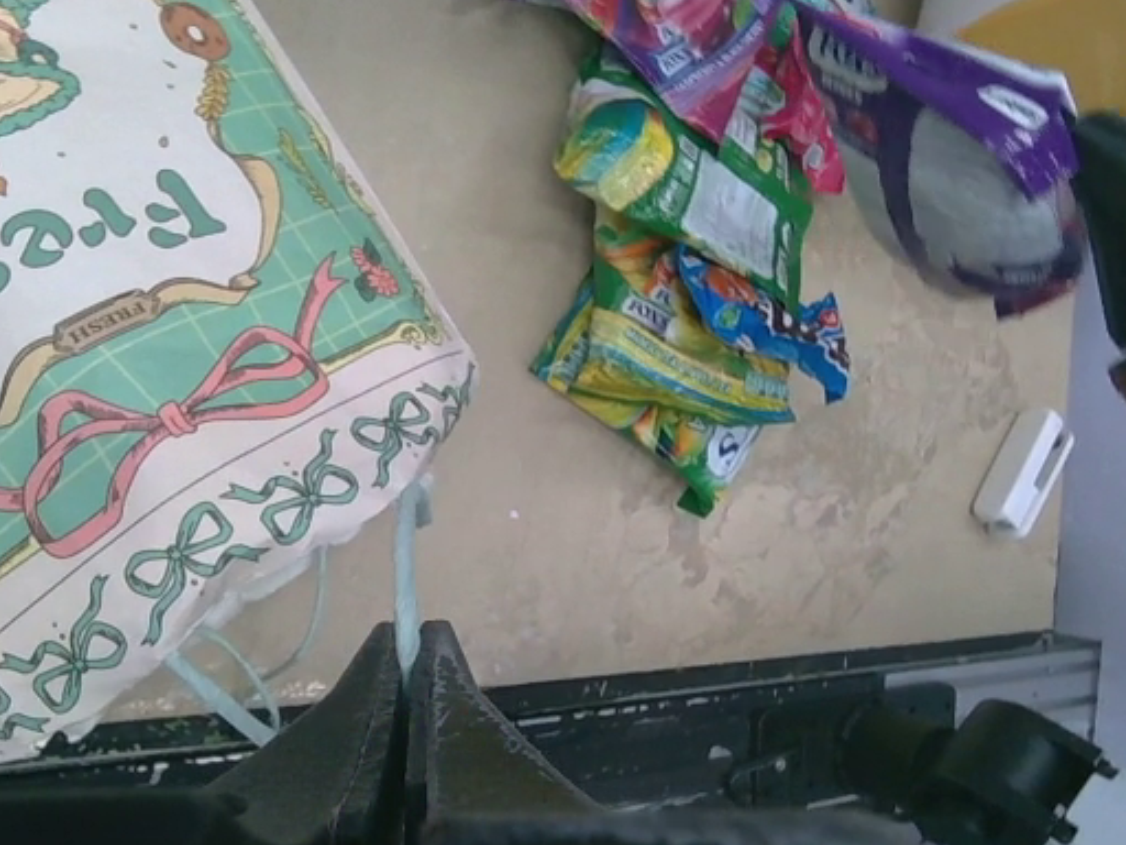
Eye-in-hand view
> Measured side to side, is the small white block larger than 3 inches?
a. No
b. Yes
a
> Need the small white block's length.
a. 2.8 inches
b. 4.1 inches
b
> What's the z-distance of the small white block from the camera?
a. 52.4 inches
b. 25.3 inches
b
